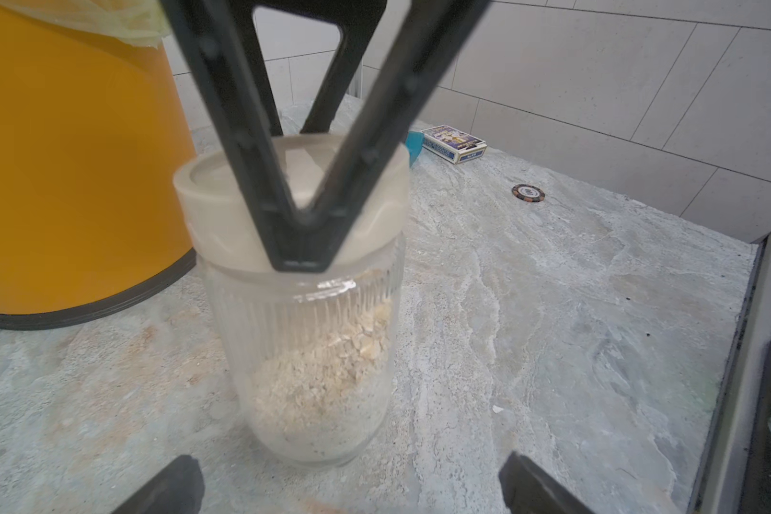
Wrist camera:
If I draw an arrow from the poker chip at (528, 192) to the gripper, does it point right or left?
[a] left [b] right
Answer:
a
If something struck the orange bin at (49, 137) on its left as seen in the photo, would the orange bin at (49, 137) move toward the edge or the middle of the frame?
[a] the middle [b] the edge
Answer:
a
